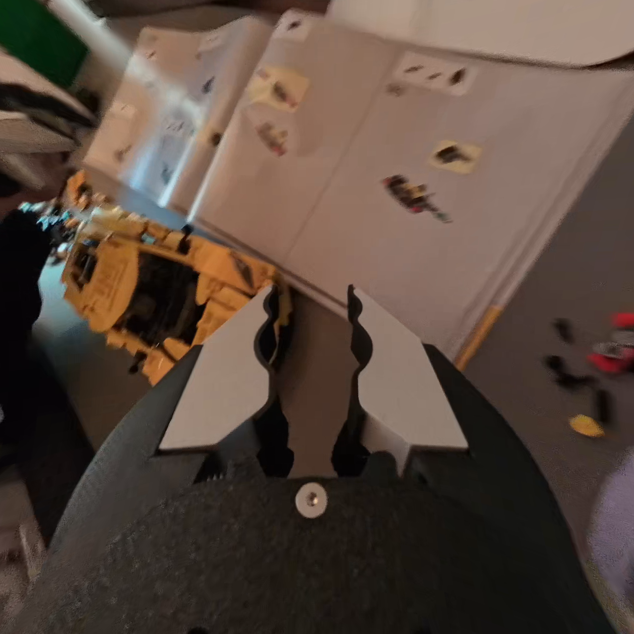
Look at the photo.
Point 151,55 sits 33.7 cm from the camera.
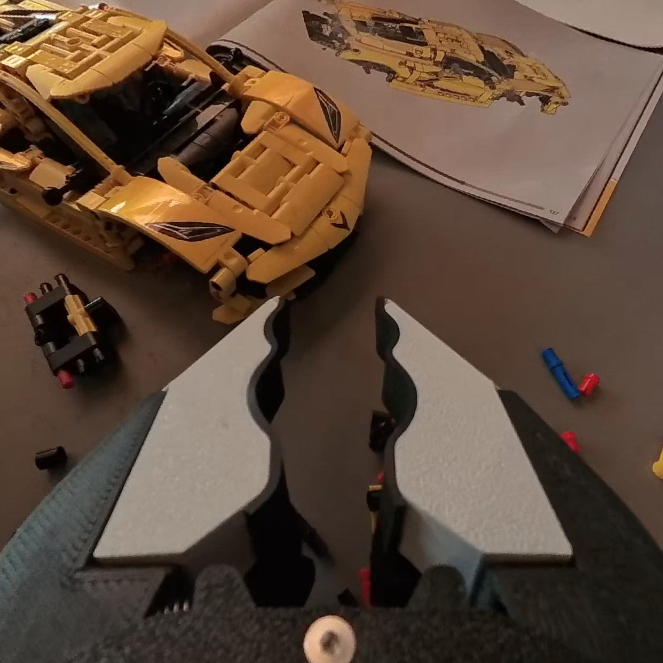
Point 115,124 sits 22.8 cm from the camera.
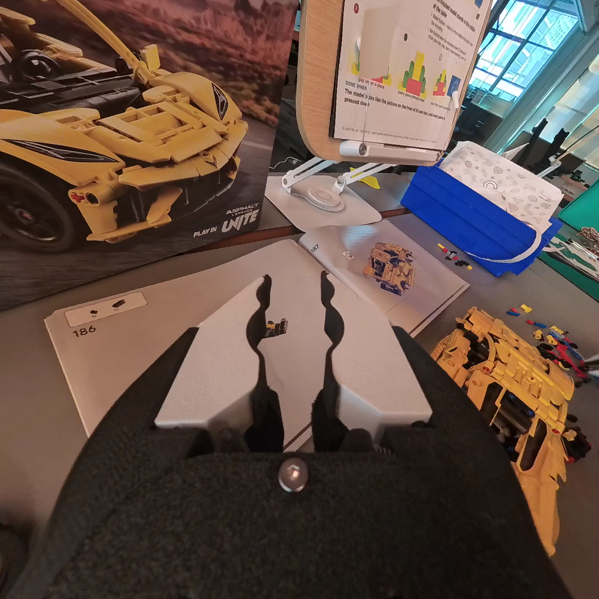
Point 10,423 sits 15.2 cm from the camera.
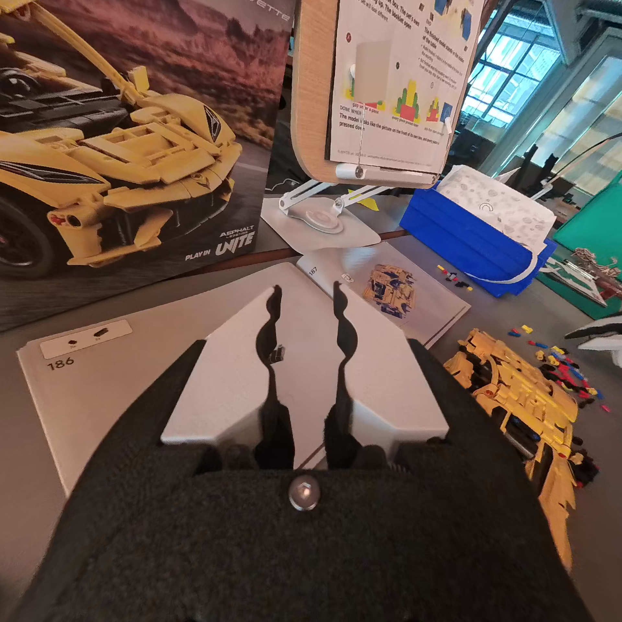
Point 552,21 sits 381.5 cm from the camera.
